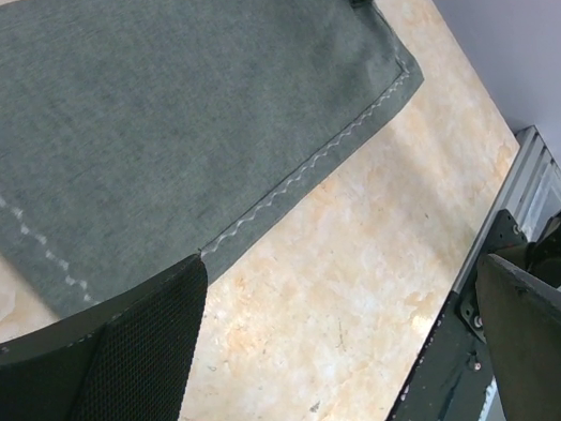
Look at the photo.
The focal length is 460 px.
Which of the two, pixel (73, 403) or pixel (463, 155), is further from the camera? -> Pixel (463, 155)
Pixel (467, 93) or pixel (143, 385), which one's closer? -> Pixel (143, 385)
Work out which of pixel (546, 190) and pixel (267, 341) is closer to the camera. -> Pixel (267, 341)
